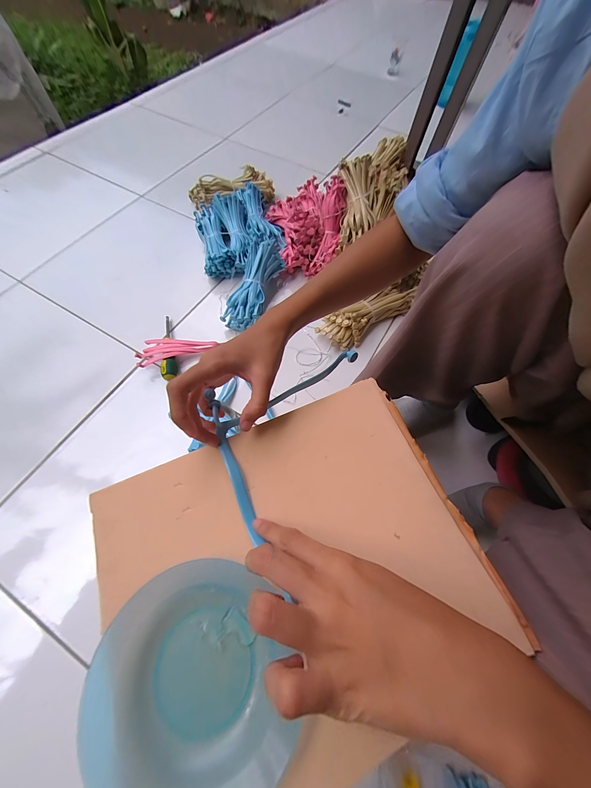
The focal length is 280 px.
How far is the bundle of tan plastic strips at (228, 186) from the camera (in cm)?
77.4
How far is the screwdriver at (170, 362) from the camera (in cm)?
57.9
